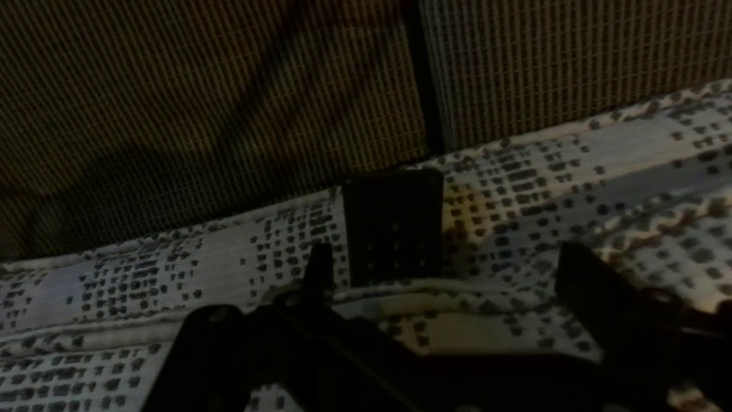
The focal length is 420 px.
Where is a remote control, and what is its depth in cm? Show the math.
Pixel: (394, 218)
Endpoints: (346, 231), (441, 222)
Span in the image = sqrt((441 - 346)^2 + (231 - 222)^2) = 95 px
Real span: about 4.7 cm
Depth = focal length * real span / span in the image = 420 * 4.7 / 95 = 20.8 cm
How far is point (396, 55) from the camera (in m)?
0.257
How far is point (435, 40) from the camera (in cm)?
24.0
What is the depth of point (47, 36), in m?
0.261
